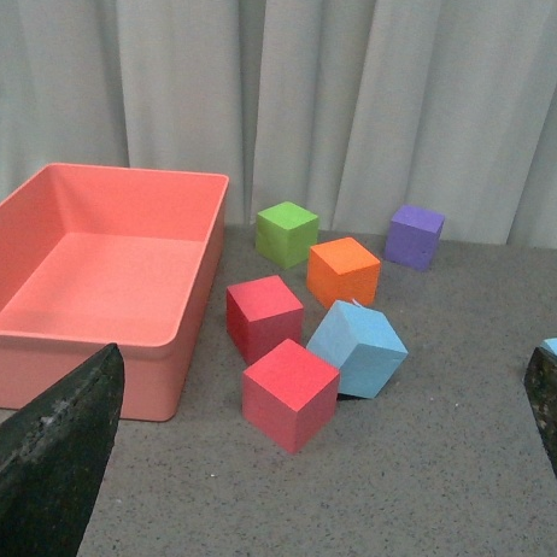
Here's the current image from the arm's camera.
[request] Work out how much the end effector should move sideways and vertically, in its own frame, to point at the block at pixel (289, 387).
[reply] 1 mm to the right, then 207 mm down.
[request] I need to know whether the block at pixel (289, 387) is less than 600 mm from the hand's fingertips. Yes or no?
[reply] Yes.
